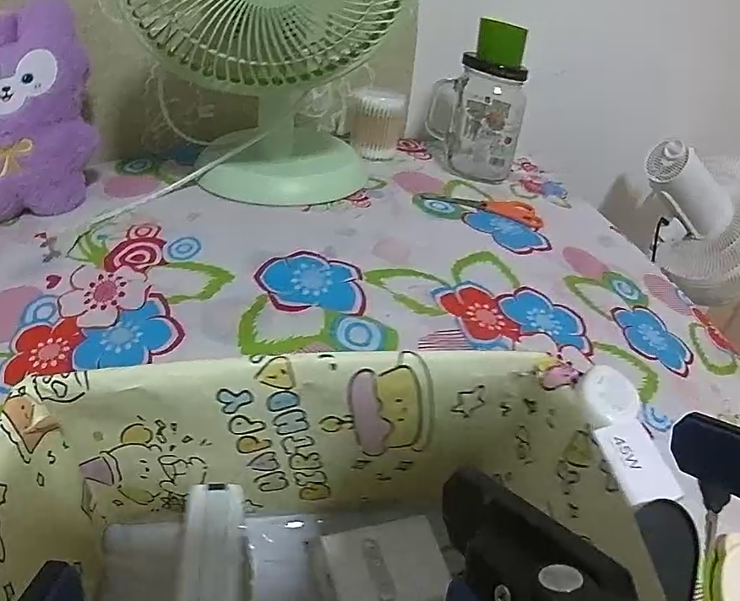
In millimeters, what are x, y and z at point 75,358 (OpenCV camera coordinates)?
(-180, 30, 282)

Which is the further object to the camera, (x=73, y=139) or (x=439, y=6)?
(x=439, y=6)

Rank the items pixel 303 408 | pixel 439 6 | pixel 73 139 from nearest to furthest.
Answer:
pixel 303 408, pixel 73 139, pixel 439 6

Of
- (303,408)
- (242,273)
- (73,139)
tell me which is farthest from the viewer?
(73,139)

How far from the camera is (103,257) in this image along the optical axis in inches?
14.72

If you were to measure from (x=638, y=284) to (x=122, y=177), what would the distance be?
52.8 centimetres

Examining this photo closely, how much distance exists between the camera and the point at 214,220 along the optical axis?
432mm

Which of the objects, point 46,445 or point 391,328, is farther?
point 391,328

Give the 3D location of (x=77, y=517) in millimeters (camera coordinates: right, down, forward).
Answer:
(-107, 77, 156)

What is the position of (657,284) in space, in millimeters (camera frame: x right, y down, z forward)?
(301, -34, 486)

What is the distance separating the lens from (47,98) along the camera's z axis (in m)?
0.382

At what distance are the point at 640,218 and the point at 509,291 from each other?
747mm

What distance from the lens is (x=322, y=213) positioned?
1.518 feet

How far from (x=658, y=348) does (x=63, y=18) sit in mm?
604

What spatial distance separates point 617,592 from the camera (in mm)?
63

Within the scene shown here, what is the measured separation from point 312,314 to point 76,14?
408 millimetres

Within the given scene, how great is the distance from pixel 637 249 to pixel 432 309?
32.8cm

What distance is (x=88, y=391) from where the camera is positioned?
0.148 metres

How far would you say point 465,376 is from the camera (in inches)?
7.18

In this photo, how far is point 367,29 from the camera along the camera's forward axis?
1.208ft

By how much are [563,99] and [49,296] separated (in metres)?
0.745

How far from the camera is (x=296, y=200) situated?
46.8 centimetres

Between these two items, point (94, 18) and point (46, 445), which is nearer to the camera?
point (46, 445)
